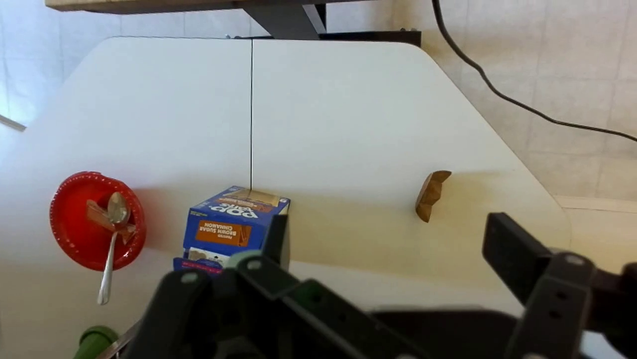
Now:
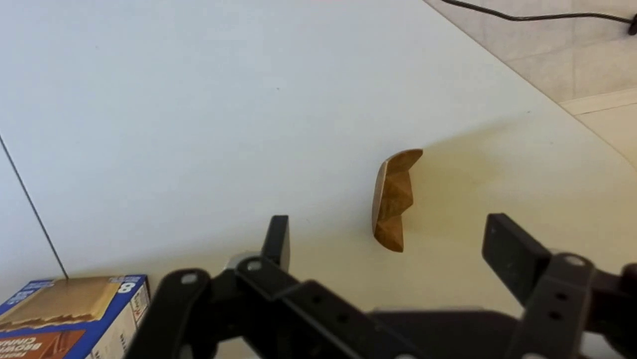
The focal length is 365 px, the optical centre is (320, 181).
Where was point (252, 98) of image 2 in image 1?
[374, 125]
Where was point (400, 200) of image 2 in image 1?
[434, 194]
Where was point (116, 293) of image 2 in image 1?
[279, 201]
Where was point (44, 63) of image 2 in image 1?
[286, 85]
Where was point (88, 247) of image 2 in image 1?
[268, 176]
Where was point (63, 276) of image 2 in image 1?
[249, 188]
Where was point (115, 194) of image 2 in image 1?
[292, 153]
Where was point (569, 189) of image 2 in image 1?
[527, 218]
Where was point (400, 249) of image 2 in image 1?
[427, 221]
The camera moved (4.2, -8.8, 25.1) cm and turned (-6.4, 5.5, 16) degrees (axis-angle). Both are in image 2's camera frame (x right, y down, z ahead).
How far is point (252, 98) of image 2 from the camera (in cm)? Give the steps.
Match in image 1: (374, 125)
Lens distortion: small
Without the rotation = (374, 125) rotated by (6.4, -5.5, -16) degrees = (316, 75)
Disparity in x = 316 − 252 = 64 px
Pixels from centre = 316 − 320 = -4 px
Depth = (focal length × move right − pixels from centre × move ahead) / disparity = (365 × 4.2 − (-4) × 25.1) / 64 = (1533 − (-100.4)) / 64 = 1633.4 / 64 = 25.5 cm
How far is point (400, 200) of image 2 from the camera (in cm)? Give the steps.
Match in image 1: (434, 194)
Lens distortion: small
Without the rotation = (434, 194) rotated by (6.4, -5.5, -16) degrees = (391, 127)
Disparity in y = 127 − 200 = -73 px
Pixels from centre = 127 − 181 = -54 px
Depth = (focal length × move down − pixels from centre × move ahead) / disparity = (365 × (-8.8) − (-54) × 25.1) / (-73) = (-3212 − (-1355.4)) / (-73) = -1856.6 / (-73) = 25.4 cm
